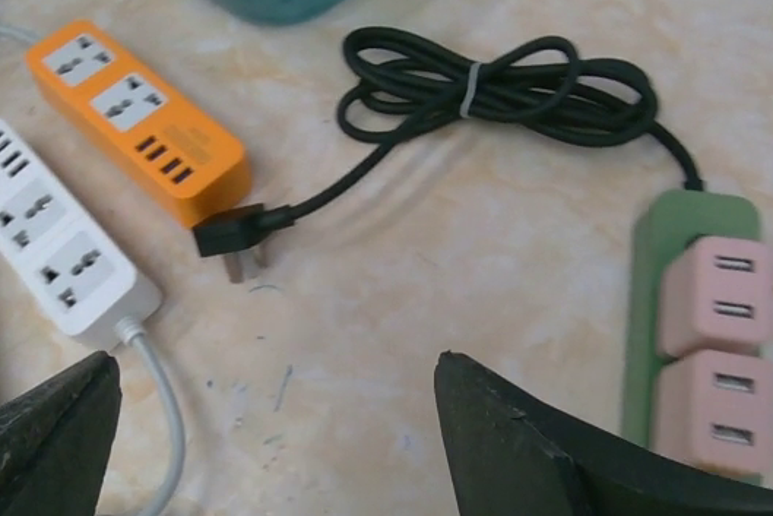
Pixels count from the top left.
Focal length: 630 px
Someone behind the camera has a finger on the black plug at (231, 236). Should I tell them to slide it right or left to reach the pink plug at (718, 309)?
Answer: right
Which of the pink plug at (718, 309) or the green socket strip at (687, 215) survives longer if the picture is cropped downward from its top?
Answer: the pink plug
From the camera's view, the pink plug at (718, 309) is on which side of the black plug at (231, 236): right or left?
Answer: right
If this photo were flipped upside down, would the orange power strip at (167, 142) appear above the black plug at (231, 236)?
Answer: no
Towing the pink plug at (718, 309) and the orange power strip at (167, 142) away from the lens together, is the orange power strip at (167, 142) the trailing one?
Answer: no
